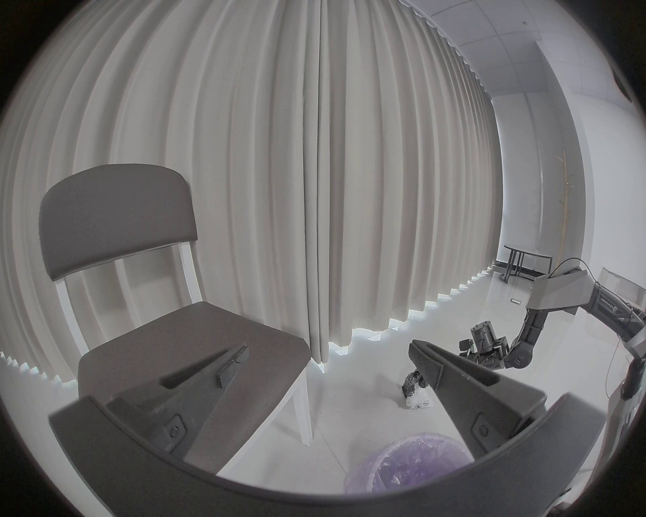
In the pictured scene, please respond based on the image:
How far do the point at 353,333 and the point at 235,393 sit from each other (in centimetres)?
88.4

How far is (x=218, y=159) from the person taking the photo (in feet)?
1.456

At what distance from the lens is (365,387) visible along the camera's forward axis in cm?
62.1

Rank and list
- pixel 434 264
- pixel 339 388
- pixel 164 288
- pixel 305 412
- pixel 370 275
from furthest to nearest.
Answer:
pixel 434 264
pixel 370 275
pixel 339 388
pixel 164 288
pixel 305 412

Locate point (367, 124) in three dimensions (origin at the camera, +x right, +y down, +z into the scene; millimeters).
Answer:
(191, -570, 608)

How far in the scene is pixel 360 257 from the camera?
0.783 meters

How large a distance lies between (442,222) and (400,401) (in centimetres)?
100.9

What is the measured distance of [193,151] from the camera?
0.383 m

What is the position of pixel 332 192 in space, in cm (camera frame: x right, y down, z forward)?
(3.9, -25.4, 63.5)

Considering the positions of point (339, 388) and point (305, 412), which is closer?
point (305, 412)

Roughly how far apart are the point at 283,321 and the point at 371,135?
0.863m

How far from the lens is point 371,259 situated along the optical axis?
81.1cm

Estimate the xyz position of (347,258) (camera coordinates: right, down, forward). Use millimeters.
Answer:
(105, -4, 711)

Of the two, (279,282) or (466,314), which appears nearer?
(279,282)

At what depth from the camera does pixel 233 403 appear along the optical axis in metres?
0.179

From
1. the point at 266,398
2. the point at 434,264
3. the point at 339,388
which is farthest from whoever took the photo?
the point at 434,264

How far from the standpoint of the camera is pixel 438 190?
826 mm

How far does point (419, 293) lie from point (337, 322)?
1.990 feet

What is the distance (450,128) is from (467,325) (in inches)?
52.60

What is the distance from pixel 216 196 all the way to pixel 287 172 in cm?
23.5

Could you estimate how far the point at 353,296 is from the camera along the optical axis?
77.2 cm

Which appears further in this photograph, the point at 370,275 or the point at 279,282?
the point at 370,275

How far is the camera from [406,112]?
2.128ft
